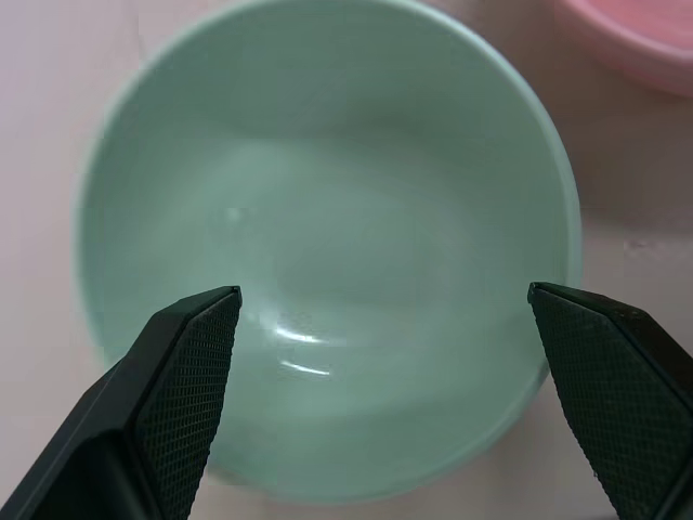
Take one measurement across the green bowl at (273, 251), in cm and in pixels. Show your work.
Real size ≈ 15.0 cm
Edges: (78, 251), (580, 251)
Size in the image = 580 - 78 = 502 px
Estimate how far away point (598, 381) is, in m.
0.075
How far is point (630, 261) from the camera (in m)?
0.141
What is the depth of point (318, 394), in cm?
14.9
